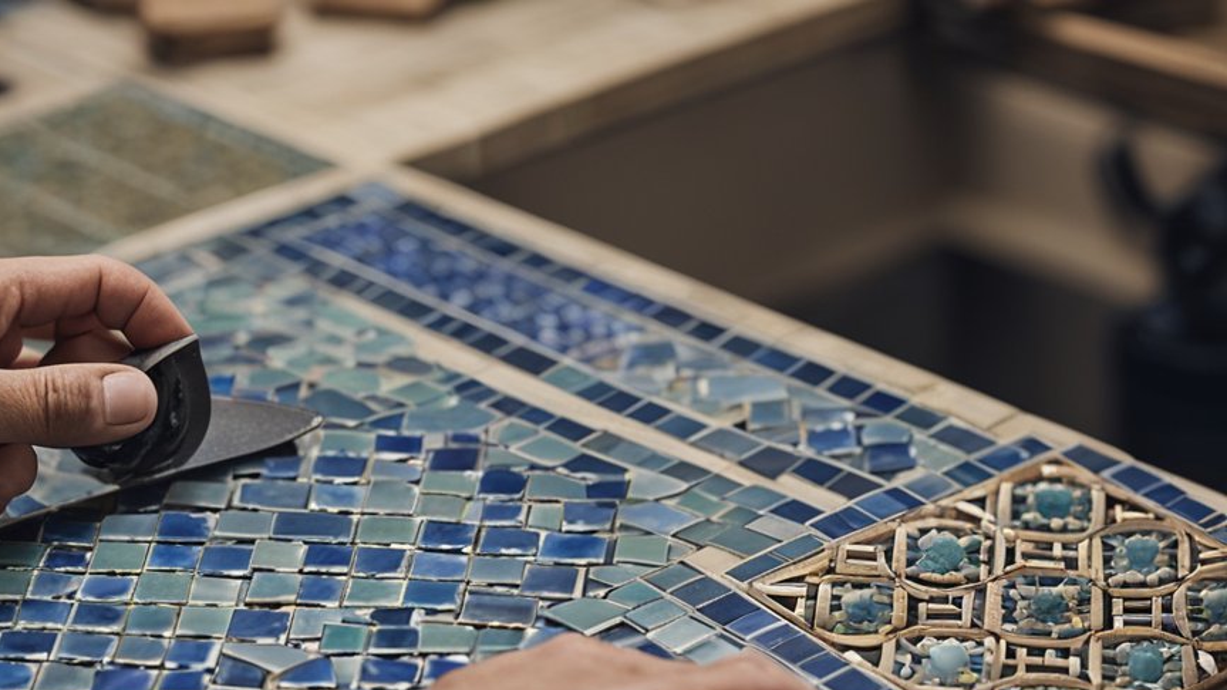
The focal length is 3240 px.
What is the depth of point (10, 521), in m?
0.975
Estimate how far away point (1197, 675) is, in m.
0.868
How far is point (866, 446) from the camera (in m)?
0.977
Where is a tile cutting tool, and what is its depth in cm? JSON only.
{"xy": [192, 423], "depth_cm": 98.8}
